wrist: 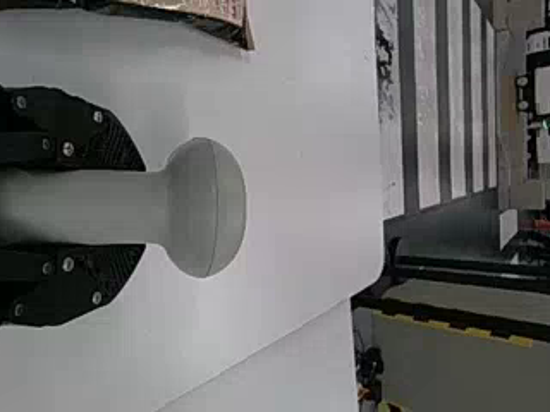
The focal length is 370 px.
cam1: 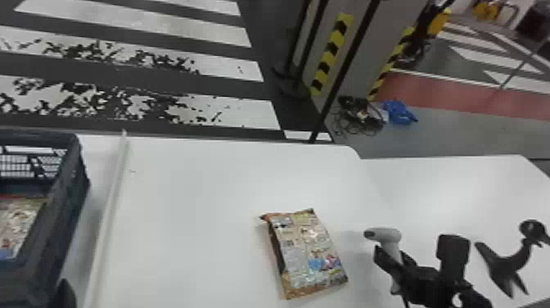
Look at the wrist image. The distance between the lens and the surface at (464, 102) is 4.08 m.
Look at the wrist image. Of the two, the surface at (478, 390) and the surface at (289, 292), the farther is the surface at (478, 390).
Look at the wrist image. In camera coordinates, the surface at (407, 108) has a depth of 2.76 m.
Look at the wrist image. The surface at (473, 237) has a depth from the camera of 4.43 m.
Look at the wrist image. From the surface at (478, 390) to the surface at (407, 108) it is 1.85 m.
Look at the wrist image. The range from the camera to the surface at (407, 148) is 2.77 m.
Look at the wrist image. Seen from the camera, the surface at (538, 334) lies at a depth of 1.15 m.
